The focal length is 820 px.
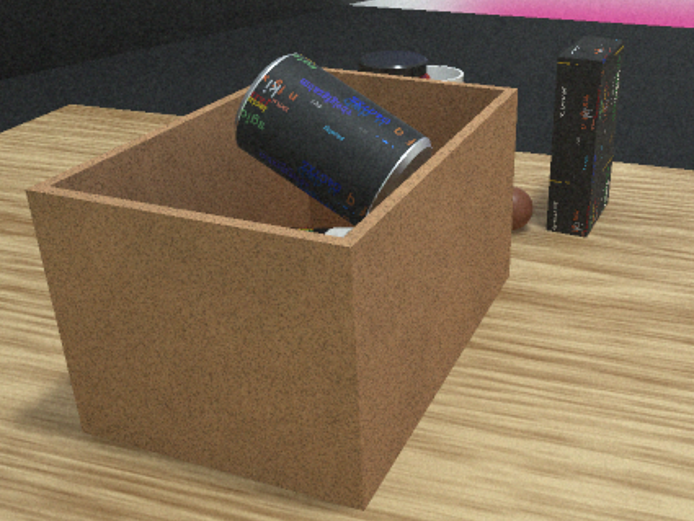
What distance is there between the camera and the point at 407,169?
50.3 cm

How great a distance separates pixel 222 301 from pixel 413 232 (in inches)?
4.46

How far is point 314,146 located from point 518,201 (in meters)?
0.321

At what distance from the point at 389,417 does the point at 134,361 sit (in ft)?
0.505

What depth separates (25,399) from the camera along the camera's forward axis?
59.6cm

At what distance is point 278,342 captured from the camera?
1.468 ft

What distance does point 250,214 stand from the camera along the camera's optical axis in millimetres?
678

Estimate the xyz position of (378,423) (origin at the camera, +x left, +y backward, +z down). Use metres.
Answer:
(-0.018, -0.473, 0.094)

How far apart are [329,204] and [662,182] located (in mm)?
518

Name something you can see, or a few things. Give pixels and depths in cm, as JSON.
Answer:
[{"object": "box", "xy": [583, 134], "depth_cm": 72.7}, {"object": "can", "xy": [327, 138], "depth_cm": 50.2}]

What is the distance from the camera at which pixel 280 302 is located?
43.4 centimetres

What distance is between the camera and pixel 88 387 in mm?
536

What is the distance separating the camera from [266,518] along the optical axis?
1.569 ft

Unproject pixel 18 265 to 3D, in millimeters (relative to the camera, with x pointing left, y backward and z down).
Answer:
(290, -777, 4)

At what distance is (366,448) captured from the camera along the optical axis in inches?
18.24
